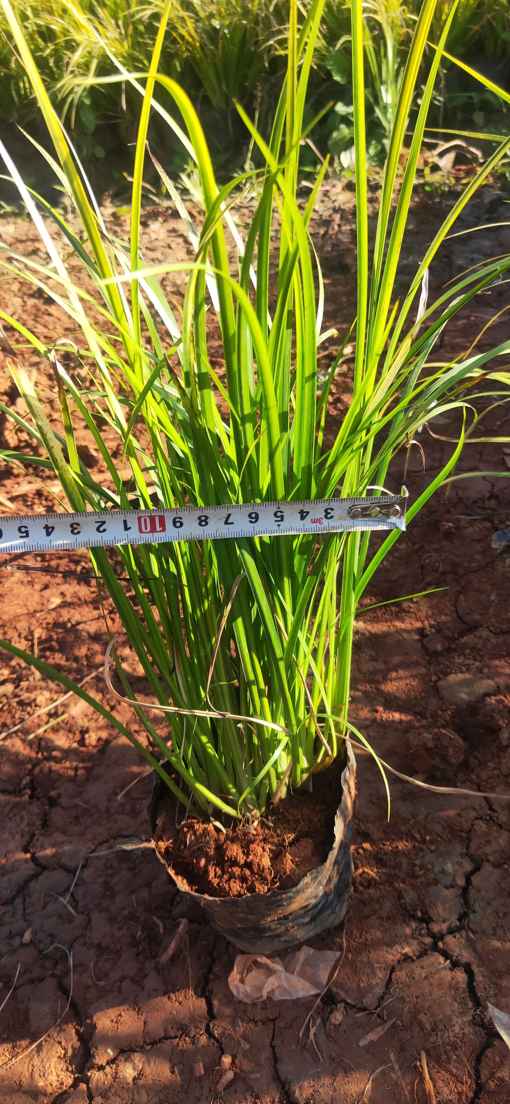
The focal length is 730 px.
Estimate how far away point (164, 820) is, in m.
0.34
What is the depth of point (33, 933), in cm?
39.0
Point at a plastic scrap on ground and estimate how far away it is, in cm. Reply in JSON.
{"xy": [281, 975], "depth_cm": 35.5}
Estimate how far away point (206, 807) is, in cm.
33.6
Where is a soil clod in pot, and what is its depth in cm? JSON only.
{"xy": [253, 843], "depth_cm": 32.5}
